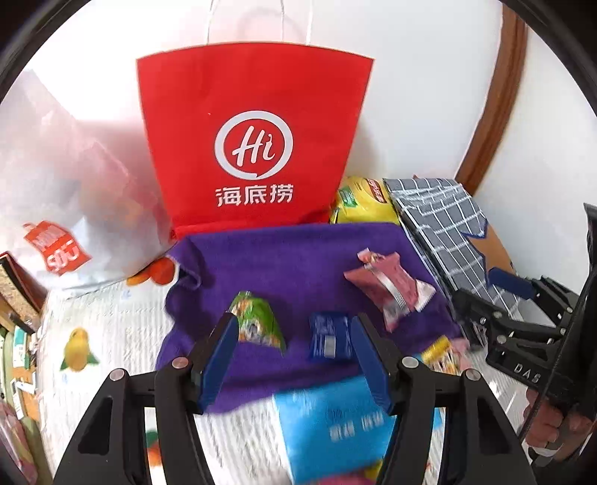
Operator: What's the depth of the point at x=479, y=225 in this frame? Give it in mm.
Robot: 384 mm
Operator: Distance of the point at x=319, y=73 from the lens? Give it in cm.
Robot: 16.5 cm
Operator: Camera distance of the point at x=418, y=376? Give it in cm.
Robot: 6.4 cm
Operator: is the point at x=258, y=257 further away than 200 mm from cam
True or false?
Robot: true
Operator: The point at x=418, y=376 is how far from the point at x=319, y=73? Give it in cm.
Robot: 24.1 cm
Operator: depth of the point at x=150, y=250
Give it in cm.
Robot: 27.7 cm
